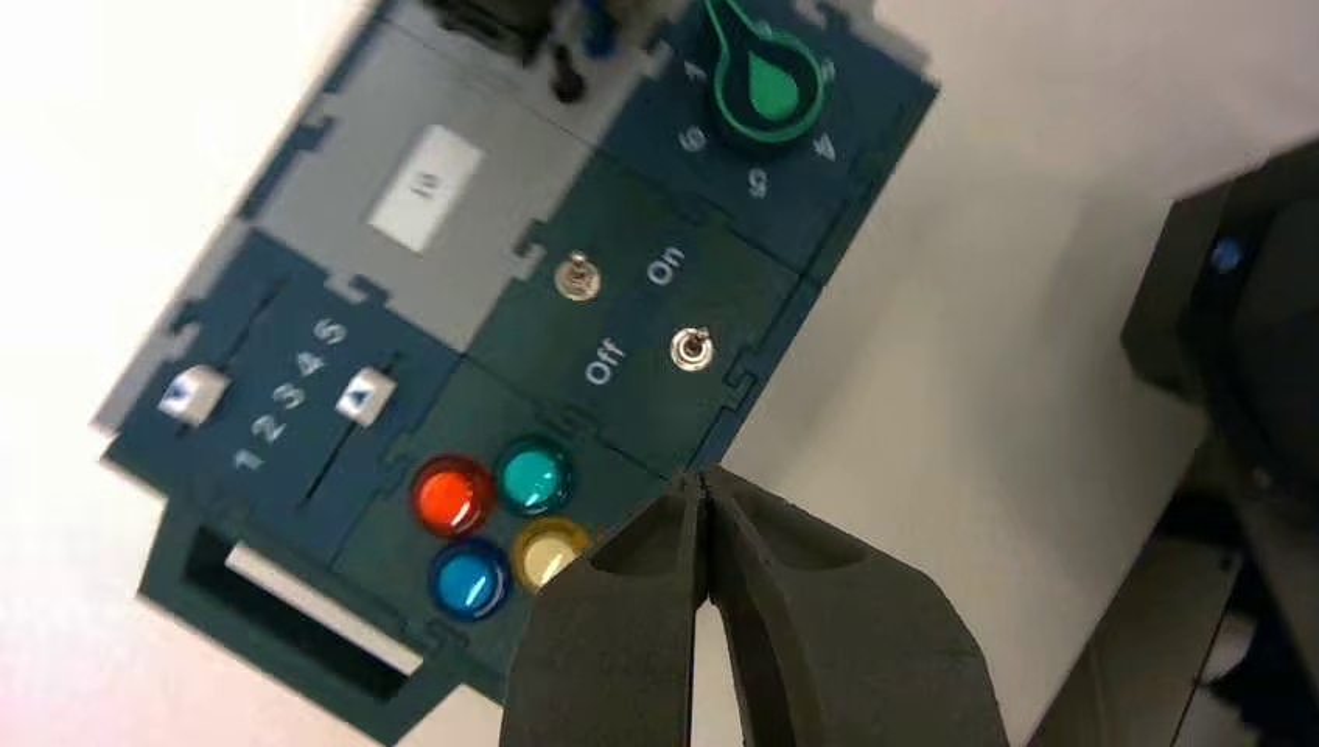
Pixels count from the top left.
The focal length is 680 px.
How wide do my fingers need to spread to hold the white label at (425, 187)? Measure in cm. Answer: My estimate is 2.7 cm.
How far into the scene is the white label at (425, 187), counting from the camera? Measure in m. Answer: It's roughly 0.273 m from the lens.
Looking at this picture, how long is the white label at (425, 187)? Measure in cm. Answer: around 5.0 cm
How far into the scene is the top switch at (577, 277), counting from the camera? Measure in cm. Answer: 27.2 cm, roughly.
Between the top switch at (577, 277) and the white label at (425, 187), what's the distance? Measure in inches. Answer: About 2.8 in.
